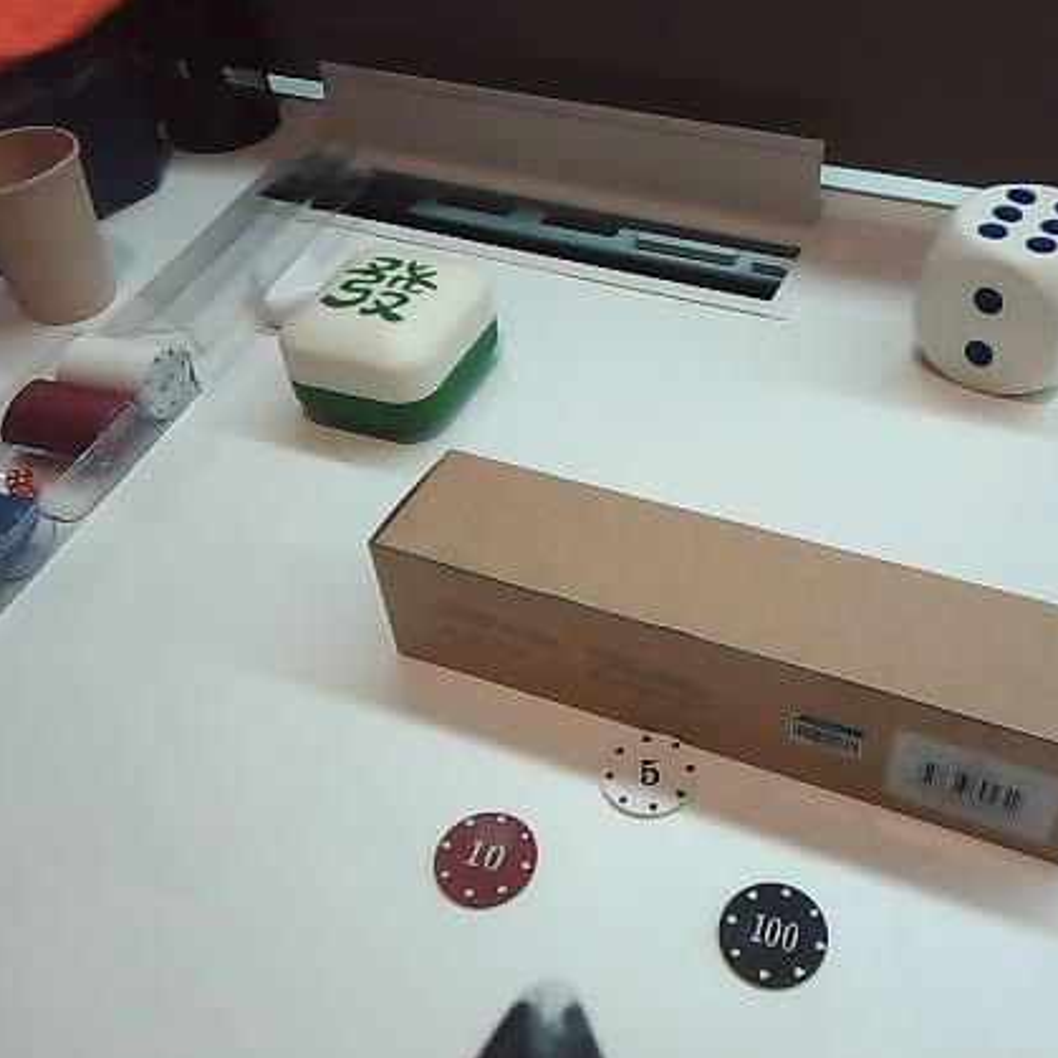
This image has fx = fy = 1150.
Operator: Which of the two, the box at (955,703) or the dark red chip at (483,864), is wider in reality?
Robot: The box
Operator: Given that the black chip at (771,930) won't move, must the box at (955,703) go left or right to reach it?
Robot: Left
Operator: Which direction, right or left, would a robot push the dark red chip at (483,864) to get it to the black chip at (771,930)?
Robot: Right
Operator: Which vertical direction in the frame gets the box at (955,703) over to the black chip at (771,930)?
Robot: Down
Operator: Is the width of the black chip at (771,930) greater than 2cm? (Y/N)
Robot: Y
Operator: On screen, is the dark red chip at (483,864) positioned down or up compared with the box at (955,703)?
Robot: Down
